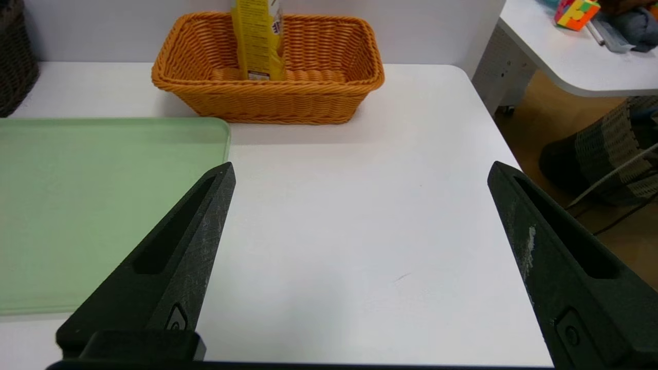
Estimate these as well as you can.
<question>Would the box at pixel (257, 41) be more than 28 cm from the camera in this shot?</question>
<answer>Yes.</answer>
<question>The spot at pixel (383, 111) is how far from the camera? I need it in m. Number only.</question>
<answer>0.520</answer>
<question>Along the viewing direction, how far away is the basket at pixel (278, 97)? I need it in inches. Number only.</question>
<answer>16.8</answer>
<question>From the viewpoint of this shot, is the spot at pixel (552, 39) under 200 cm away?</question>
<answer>Yes.</answer>
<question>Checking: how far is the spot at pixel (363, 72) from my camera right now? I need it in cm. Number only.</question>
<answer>48.8</answer>
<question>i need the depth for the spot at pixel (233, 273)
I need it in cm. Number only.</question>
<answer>34.2</answer>
